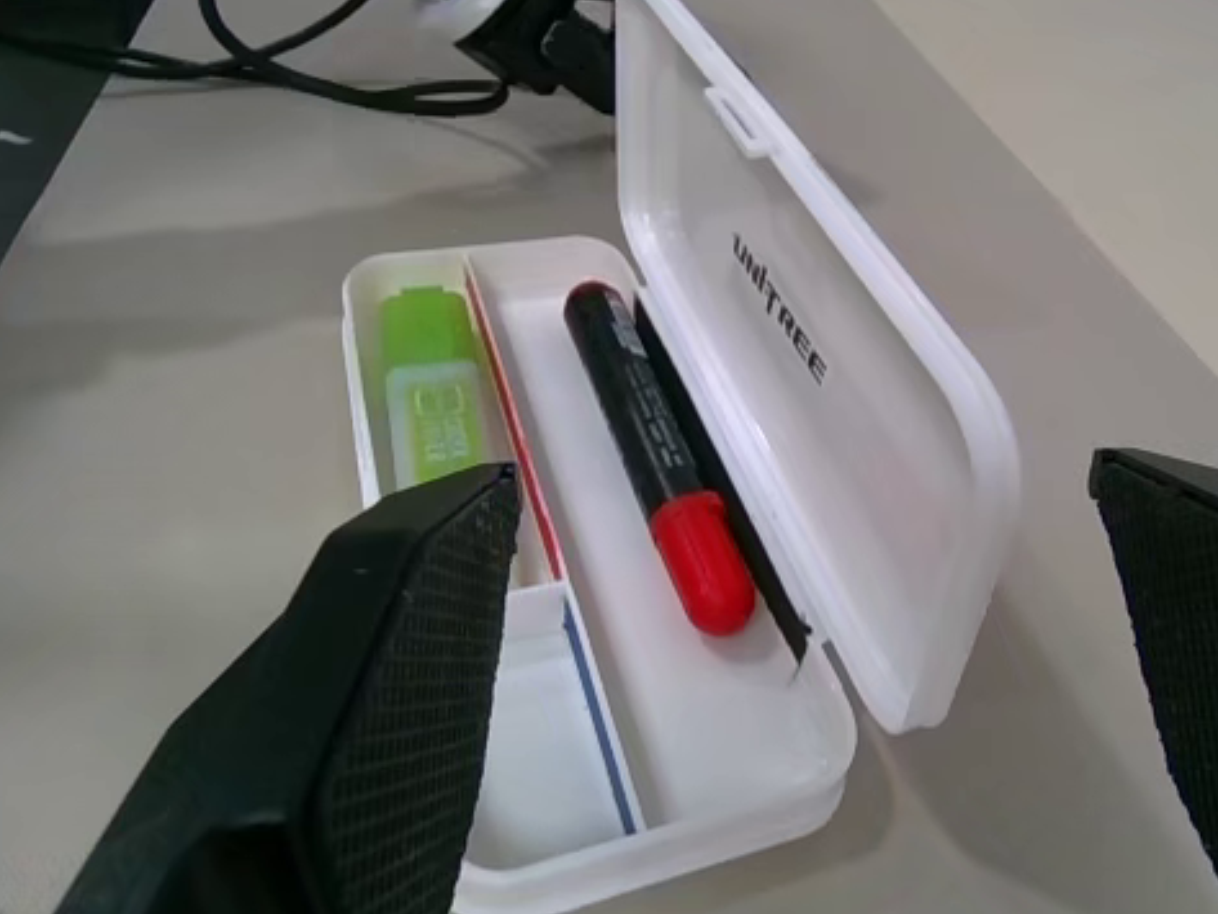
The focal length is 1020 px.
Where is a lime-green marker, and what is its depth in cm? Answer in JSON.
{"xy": [431, 346], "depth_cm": 27.7}
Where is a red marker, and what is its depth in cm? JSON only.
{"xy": [701, 554], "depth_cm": 23.4}
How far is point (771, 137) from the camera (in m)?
0.198
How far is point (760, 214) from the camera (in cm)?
22.9
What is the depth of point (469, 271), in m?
0.310
